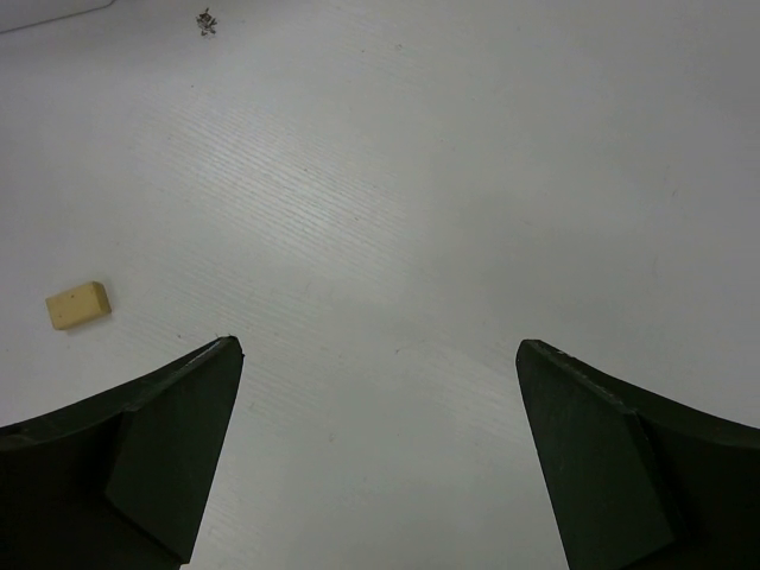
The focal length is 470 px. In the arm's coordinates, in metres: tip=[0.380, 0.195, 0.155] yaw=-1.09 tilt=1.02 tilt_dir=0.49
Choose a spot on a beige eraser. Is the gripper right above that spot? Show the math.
Beige eraser: at (83, 303)
Where the gripper would land: (381, 354)
Offset right in the picture ≈ -0.188 m
Offset up in the picture ≈ 0.031 m
Picture right, in the arm's axes = (cos(yaw), sin(yaw)) = (cos(-1.09), sin(-1.09)) = (0.462, -0.887)
Picture up, in the arm's axes = (-sin(yaw), cos(yaw)) = (0.887, 0.462)
Move = offset right × picture right + offset up × picture up = -0.188 × (0.462, -0.887) + 0.031 × (0.887, 0.462) = (-0.059, 0.181) m
Target = tip + move = (0.380, 0.195) + (-0.059, 0.181) = (0.321, 0.376) m
Distance to move = √((-0.059)² + 0.181²) = 0.190 m
Lined up (within 0.02 m)? 0.190 ≥ 0.02, so no
